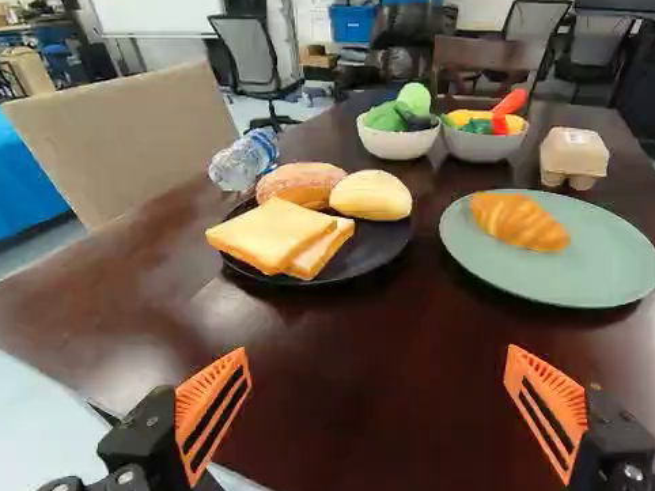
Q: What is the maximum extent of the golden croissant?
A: 12.9 cm
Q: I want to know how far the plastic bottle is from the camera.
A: 52.6 cm
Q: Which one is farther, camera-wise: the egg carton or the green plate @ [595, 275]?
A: the egg carton
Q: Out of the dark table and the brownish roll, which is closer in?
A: the dark table
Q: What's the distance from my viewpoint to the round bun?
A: 43.0 cm
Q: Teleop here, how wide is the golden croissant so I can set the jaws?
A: 6.7 cm
